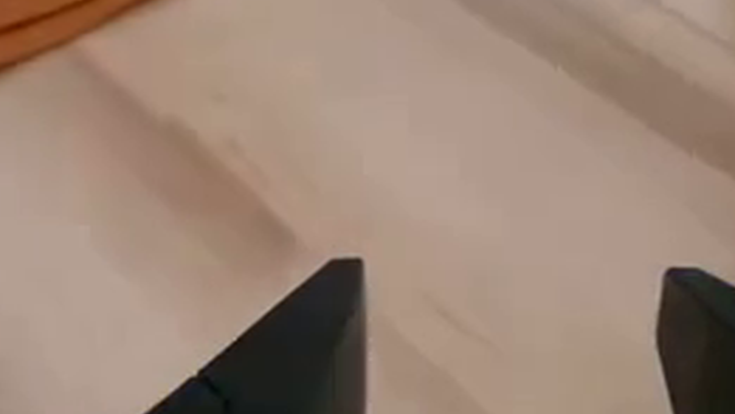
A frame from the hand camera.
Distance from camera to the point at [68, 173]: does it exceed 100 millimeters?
yep
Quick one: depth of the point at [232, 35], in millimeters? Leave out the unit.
345
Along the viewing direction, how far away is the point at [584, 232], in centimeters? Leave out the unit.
28.9
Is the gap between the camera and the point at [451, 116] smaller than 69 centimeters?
yep
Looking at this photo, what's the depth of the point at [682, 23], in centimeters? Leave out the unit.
33.2
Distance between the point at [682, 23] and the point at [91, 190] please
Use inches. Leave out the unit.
8.7
